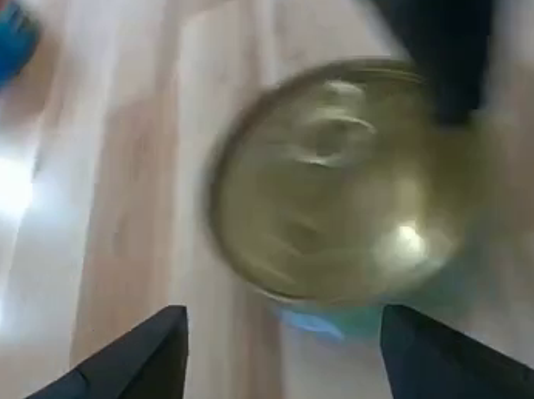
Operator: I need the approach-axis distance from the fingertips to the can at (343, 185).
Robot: ~0.068 m.
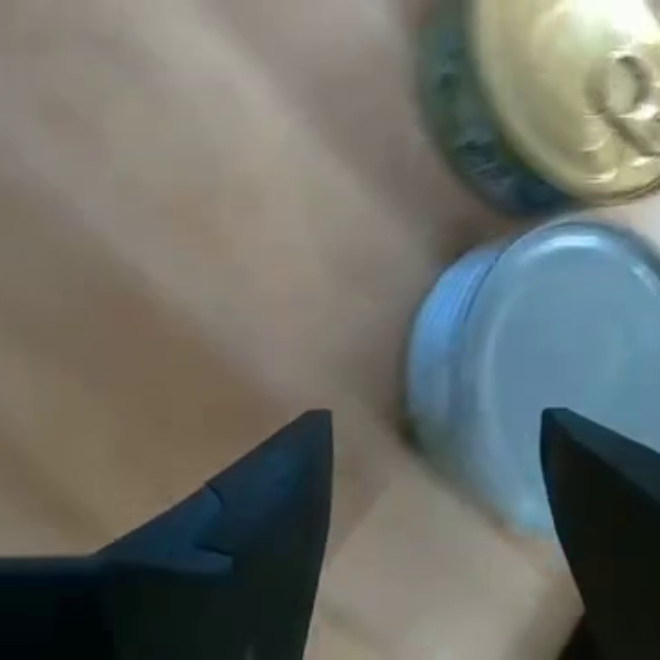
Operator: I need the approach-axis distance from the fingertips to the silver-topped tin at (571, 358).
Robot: ~0.049 m.
